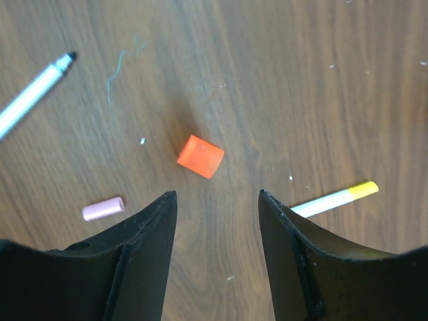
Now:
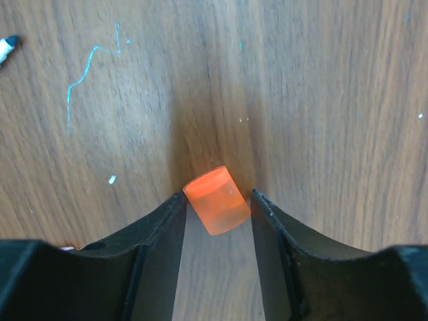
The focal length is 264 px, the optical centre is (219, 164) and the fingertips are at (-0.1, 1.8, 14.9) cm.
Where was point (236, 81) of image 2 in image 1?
[214, 61]
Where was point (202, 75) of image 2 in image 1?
[192, 60]
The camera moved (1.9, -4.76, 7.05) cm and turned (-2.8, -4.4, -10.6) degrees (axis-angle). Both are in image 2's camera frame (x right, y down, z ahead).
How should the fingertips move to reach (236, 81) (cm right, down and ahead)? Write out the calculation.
Match in image 1: (214, 61)
Lens distortion: small
Corrected for the turn = (214, 61) rotated by (2.8, 4.4, 10.6) degrees = (255, 48)
Parallax in y = 48 − 81 = -33 px
Pixels from centre = 48 − 164 = -116 px
Depth = (focal length × move down − pixels from centre × move ahead) / parallax = (264 × (-4.76) − (-116) × 7.05) / (-33) = (-1256.64 − (-817.8)) / (-33) = -438.84 / (-33) = 13.3 cm
Right of the camera = (x − centre x) × depth / focal length = (236 − 219) × 13.3 / 264 = 0.9 cm
Down from the camera = (y − centre y) × depth / focal length = (81 − 164) × 13.3 / 264 = -4.2 cm
Offset = (right, down, depth) − fingertips = (0.9, -4.2, 13.3) − (-0.1, 1.8, 14.9) = (1.0, -6.0, -1.6) cm
Is that point where the fingertips would close? no
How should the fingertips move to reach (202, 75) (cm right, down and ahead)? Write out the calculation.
Match in image 1: (192, 60)
Lens distortion: small
Corrected for the turn = (192, 60) rotated by (2.8, 4.4, 10.6) degrees = (233, 44)
Parallax in x = 233 − 202 = 31 px
Pixels from centre = 233 − 219 = 14 px
Depth = (focal length × move right − pixels from centre × move ahead) / parallax = (264 × 1.9 − 14 × 7.05) / 31 = (501.6 − 98.7) / 31 = 402.9 / 31 = 13.0 cm
Right of the camera = (x − centre x) × depth / focal length = (202 − 219) × 13.0 / 264 = -0.8 cm
Down from the camera = (y − centre y) × depth / focal length = (75 − 164) × 13.0 / 264 = -4.4 cm
Offset = (right, down, depth) − fingertips = (-0.8, -4.4, 13.0) − (-0.1, 1.8, 14.9) = (-0.7, -6.2, -1.9) cm
Is that point where the fingertips would close? no
